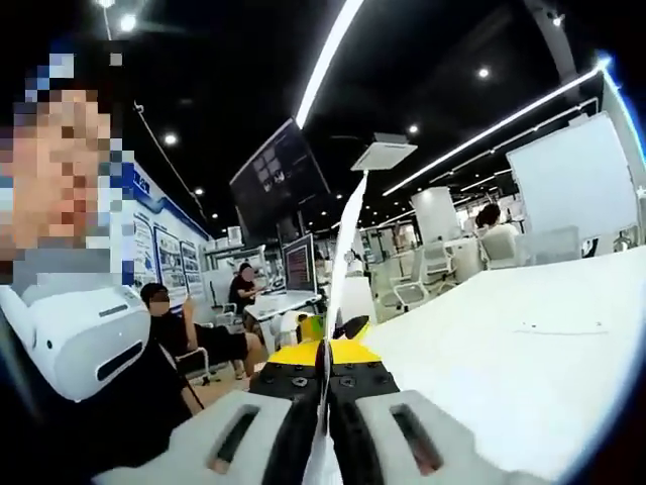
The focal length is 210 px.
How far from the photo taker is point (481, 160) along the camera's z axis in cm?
410.3

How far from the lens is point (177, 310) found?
2247 millimetres

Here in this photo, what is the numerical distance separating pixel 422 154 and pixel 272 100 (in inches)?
128.52

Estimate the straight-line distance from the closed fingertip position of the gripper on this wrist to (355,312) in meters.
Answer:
2.143

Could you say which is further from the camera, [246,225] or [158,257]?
[158,257]

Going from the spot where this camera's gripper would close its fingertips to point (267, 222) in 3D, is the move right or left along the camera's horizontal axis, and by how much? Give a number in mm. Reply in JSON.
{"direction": "left", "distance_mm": 281}

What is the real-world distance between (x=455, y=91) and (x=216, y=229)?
6.257 metres

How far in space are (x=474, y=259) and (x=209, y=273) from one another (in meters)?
5.156

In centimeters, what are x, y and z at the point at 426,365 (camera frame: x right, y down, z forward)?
(21.9, 25.4, 36.2)

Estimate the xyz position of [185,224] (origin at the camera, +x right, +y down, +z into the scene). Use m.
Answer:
(-2.694, -0.407, 3.498)

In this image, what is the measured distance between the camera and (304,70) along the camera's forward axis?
167.6 centimetres

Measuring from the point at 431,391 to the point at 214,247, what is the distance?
5.088m

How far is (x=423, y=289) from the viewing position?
2080 mm

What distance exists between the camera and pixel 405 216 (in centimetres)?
515.4

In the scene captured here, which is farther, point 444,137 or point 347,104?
point 444,137

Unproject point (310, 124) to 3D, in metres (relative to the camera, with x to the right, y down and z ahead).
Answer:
(-0.187, -1.706, 2.653)

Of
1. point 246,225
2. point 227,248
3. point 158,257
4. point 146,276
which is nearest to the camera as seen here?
point 246,225

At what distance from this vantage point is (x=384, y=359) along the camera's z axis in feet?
1.488

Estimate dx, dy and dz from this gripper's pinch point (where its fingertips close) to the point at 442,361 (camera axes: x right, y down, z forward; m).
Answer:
(0.242, 0.190, 0.224)

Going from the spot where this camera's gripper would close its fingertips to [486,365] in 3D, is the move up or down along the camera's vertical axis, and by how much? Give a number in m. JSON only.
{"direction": "down", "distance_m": 0.172}

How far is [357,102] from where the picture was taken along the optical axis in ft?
7.604

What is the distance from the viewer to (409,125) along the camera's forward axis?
2898 millimetres

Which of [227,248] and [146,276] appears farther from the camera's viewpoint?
[227,248]

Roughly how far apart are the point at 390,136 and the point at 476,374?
3.363 metres

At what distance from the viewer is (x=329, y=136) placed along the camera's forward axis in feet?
9.929

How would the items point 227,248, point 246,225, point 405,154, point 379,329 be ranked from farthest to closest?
point 227,248 > point 405,154 > point 246,225 > point 379,329

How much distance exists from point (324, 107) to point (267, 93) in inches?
31.05
